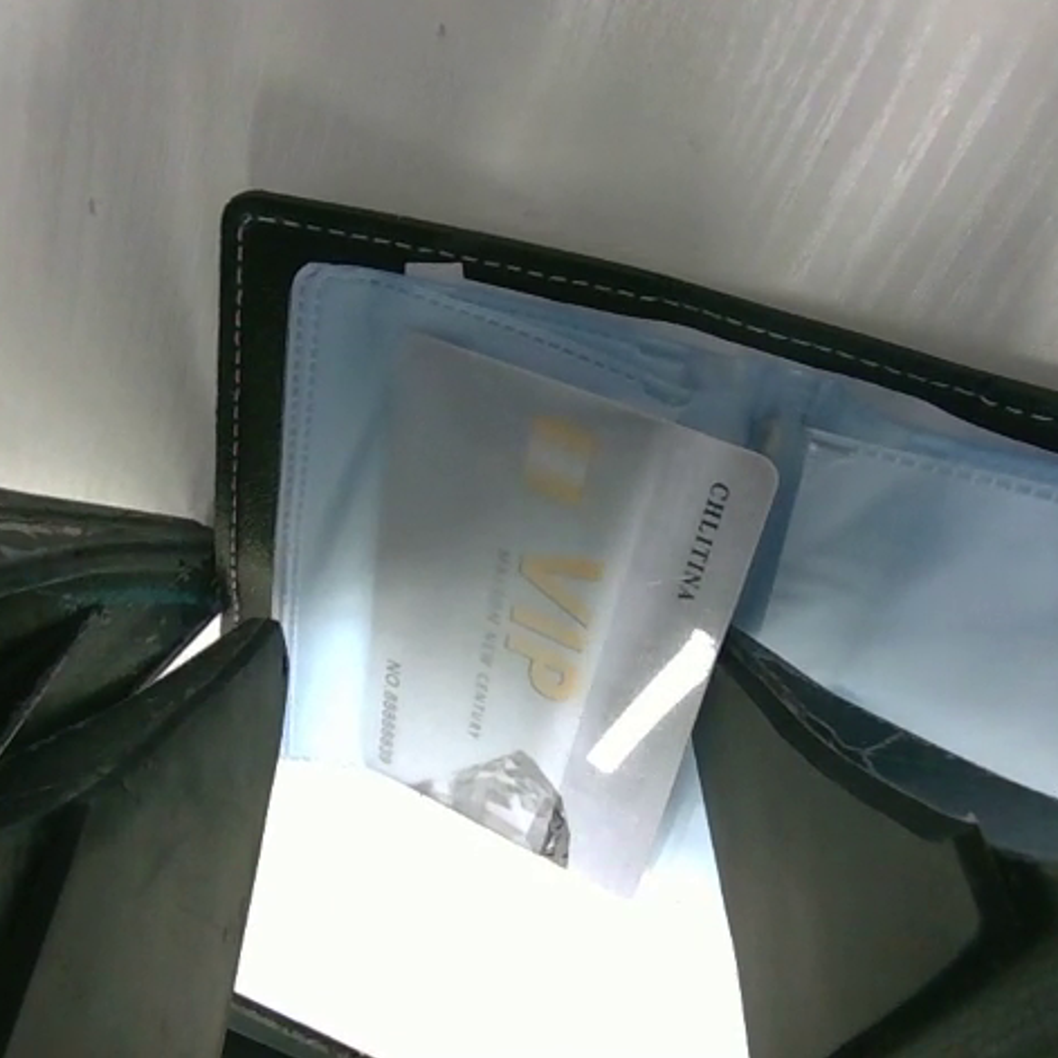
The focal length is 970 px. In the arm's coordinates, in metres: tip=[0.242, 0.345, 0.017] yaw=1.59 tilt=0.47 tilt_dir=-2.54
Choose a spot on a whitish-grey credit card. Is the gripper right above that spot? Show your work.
Whitish-grey credit card: at (571, 517)
Going straight down, the gripper lands at: (485, 628)
Offset right in the image: about 0.012 m
Offset up in the image: about 0.021 m
Image right, in the arm's axes = (cos(yaw), sin(yaw)) = (cos(1.59), sin(1.59)) = (-0.019, 1.000)
Image up, in the arm's axes = (-sin(yaw), cos(yaw)) = (-1.000, -0.019)
Move = offset right * image right + offset up * image up = 0.012 * (-0.019, 1.000) + 0.021 * (-1.000, -0.019) = (-0.021, 0.012) m
Goal = tip + move = (0.242, 0.345) + (-0.021, 0.012) = (0.221, 0.357) m
Distance to move = sqrt((-0.021)^2 + 0.012^2) = 0.024 m
Lined up (within 0.02 m)? 0.024 >= 0.02, so no
